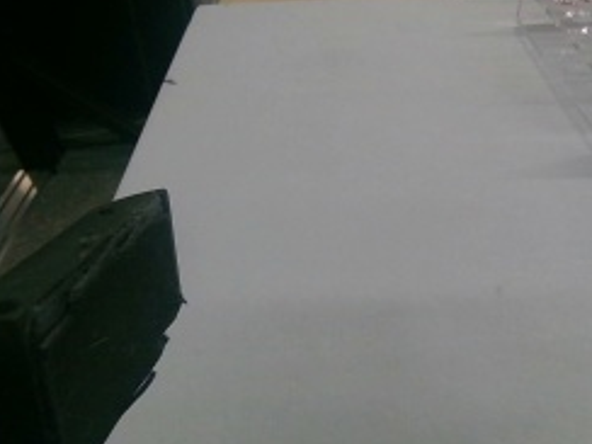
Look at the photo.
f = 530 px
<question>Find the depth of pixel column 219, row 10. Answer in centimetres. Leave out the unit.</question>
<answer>40.0</answer>
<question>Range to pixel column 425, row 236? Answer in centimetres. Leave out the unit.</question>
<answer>20.5</answer>
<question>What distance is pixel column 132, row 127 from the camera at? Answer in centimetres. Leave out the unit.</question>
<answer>134.0</answer>
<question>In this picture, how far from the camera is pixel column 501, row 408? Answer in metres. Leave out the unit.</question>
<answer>0.150</answer>
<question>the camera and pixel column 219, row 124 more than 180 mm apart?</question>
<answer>yes</answer>
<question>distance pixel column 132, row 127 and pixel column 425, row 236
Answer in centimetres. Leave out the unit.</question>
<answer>124.2</answer>
